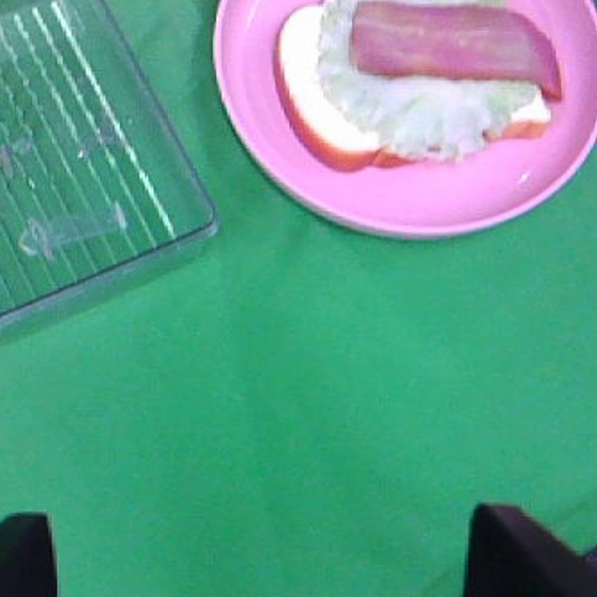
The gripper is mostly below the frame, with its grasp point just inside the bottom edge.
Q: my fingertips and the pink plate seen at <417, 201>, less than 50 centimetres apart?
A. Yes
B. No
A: A. Yes
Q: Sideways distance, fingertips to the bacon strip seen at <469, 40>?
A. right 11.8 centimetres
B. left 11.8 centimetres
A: A. right 11.8 centimetres
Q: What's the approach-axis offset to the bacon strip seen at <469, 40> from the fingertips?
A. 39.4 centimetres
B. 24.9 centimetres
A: A. 39.4 centimetres
